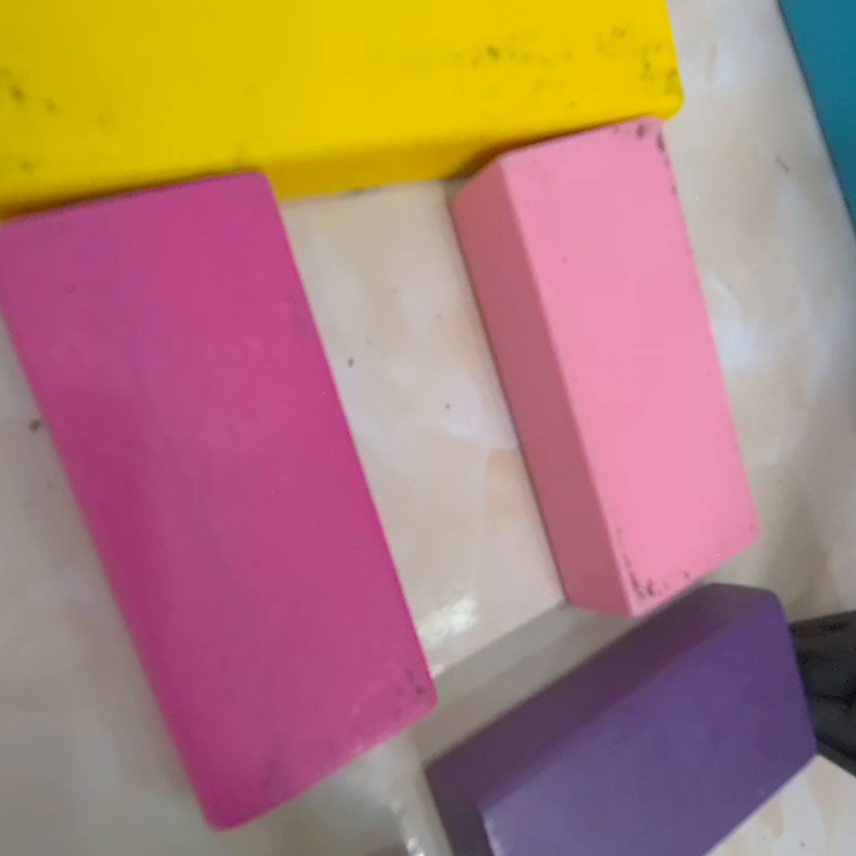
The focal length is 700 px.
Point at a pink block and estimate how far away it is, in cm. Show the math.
Location: (149, 290)
Edge pixels: (92, 534), (350, 437)
Apparent span = √((350 - 92)² + (534 - 437)²) = 276 px
Real span ≈ 2.7 cm
Depth = focal length · real span / apparent span = 700 · 2.7 / 276 = 6.8 cm
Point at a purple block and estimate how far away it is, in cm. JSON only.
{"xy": [594, 791], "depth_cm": 8.8}
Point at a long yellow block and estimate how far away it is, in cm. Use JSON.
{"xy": [330, 43], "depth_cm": 7.4}
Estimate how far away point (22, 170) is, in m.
0.062
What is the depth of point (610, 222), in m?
0.092
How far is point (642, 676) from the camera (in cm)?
9.4
